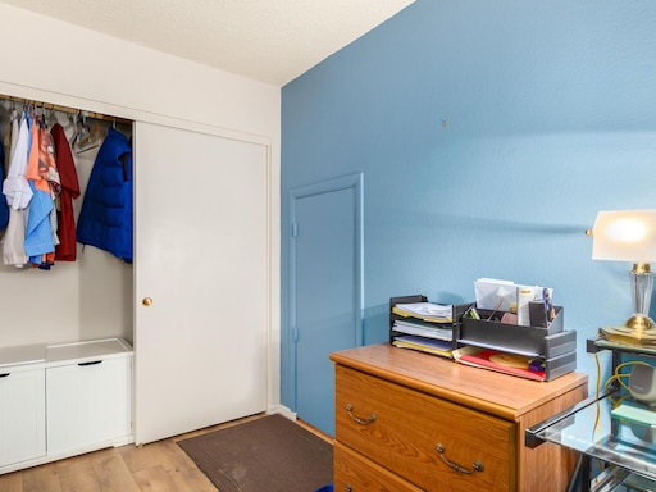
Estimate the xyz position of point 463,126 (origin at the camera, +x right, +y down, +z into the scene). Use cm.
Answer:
(61, -54, 181)

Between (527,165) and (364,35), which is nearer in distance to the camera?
(527,165)

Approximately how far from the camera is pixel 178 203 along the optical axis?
254 centimetres

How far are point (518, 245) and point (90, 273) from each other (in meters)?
2.69

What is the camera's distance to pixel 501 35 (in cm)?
168

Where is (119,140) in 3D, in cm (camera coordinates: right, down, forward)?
(-138, -70, 251)

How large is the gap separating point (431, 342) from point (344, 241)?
3.22 ft

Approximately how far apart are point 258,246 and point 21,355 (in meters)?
1.60

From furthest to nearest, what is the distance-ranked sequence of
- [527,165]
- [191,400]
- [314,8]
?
[191,400] → [314,8] → [527,165]

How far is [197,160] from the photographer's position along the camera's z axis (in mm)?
2635

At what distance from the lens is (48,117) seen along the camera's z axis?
2491mm

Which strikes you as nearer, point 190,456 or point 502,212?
point 502,212

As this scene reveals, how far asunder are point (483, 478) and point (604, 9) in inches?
62.1

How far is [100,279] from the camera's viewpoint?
2729 millimetres

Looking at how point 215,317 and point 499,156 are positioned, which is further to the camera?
point 215,317

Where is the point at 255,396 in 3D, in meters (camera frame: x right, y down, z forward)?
(-0.55, 1.13, 2.88)

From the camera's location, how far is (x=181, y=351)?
100.0 inches

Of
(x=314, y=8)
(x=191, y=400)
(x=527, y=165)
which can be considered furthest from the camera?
(x=191, y=400)

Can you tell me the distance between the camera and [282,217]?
300cm

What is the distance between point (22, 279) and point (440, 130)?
8.85 ft

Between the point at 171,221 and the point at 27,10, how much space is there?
133cm

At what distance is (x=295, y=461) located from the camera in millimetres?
2228

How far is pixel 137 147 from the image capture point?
2.38 m
